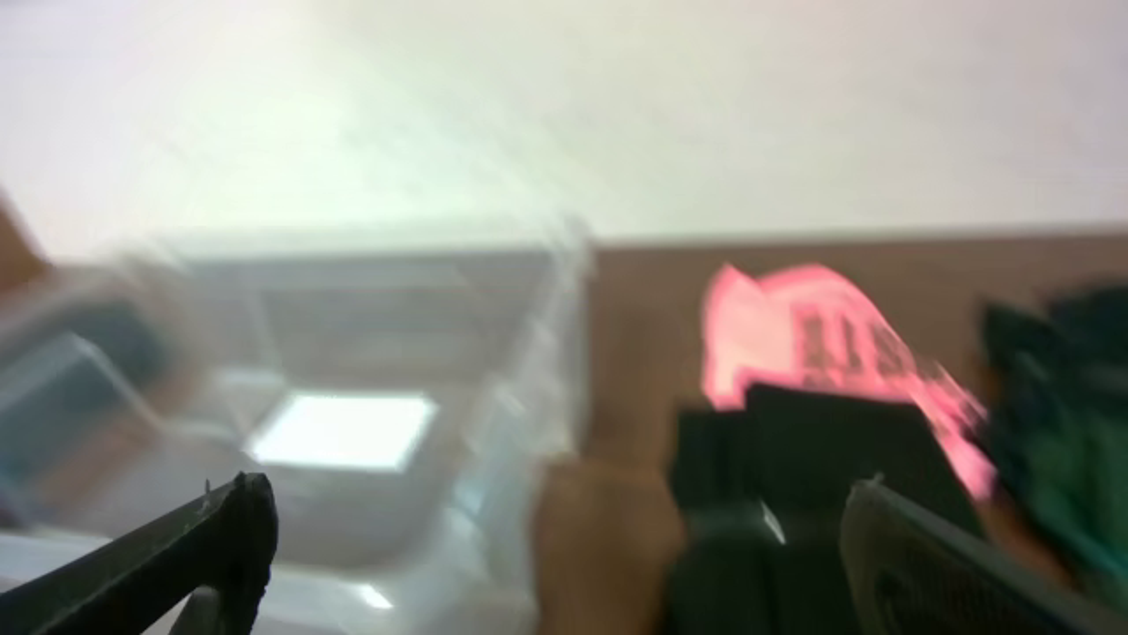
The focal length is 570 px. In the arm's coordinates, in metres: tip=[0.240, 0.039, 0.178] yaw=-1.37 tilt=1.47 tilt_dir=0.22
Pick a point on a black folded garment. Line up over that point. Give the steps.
Black folded garment: at (795, 494)
Where the gripper would land: below the image
Gap right in the image ≈ 0.084 m
Gap up in the image ≈ 0.126 m
Image right, in the arm's axes = (cos(yaw), sin(yaw)) = (cos(-1.37), sin(-1.37)) = (0.199, -0.980)
Image up, in the arm's axes = (-sin(yaw), cos(yaw)) = (0.980, 0.199)
Move = gap right × image right + gap up × image up = 0.084 × (0.199, -0.980) + 0.126 × (0.980, 0.199) = (0.140, -0.057) m
New position = tip + move = (0.240, 0.039) + (0.140, -0.057) = (0.380, -0.018) m
Distance to move = √(0.140² + (-0.057)²) = 0.151 m
Lined up already (within 0.02 m)? 0.151 ≥ 0.02, so no
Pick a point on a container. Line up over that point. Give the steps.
Container: at (353, 406)
Where the gripper would land: below the image
Gap right in the image ≈ -0.205 m
Gap up in the image ≈ 0.289 m
Image right, in the arm's axes = (cos(yaw), sin(yaw)) = (cos(-1.37), sin(-1.37)) = (0.199, -0.980)
Image up, in the arm's axes = (-sin(yaw), cos(yaw)) = (0.980, 0.199)
Move = gap right × image right + gap up × image up = -0.205 × (0.199, -0.980) + 0.289 × (0.980, 0.199) = (0.242, 0.258) m
New position = tip + move = (0.240, 0.039) + (0.242, 0.258) = (0.482, 0.297) m
Distance to move = √(0.242² + 0.258²) = 0.354 m
Lined up already (within 0.02 m)? 0.354 ≥ 0.02, so no
